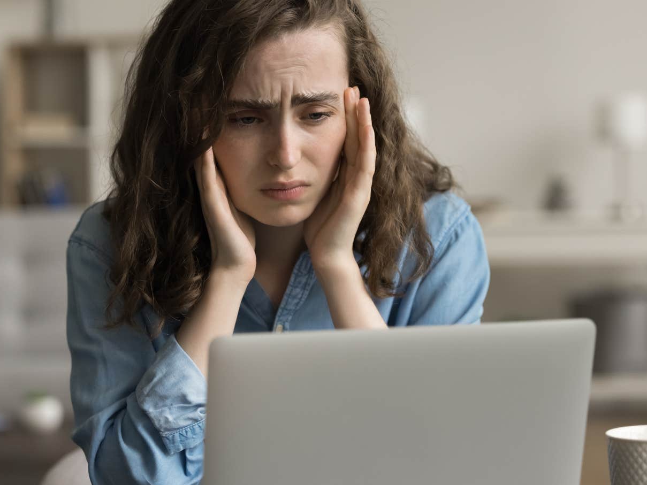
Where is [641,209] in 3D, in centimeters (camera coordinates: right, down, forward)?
(134, -14, 452)

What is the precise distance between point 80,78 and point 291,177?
3915 millimetres

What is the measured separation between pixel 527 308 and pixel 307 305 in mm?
3612

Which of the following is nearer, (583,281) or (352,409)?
(352,409)

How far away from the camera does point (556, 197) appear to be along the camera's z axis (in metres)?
4.56

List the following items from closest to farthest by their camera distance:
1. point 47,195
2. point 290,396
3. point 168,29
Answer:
point 290,396 → point 168,29 → point 47,195

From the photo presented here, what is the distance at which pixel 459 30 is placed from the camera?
4.80 metres

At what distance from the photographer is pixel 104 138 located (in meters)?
4.53

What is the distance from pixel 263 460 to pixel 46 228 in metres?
2.92

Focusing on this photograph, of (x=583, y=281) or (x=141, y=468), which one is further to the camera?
(x=583, y=281)

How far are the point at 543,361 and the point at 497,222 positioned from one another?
376cm

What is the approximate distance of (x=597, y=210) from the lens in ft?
15.8

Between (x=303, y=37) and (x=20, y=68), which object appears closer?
(x=303, y=37)

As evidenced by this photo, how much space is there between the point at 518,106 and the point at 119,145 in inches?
144

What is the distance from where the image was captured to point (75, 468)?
54.1 inches

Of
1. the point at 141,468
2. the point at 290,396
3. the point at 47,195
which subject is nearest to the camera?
the point at 290,396

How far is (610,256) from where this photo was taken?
432cm

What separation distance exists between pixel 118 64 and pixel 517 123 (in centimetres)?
182

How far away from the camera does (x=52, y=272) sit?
3.45 meters

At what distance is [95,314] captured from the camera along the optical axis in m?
1.21

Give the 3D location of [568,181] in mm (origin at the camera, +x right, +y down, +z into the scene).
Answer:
(1103, -278, 4802)

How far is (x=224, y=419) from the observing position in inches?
27.8

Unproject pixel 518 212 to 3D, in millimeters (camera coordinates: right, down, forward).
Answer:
(856, -132, 4684)
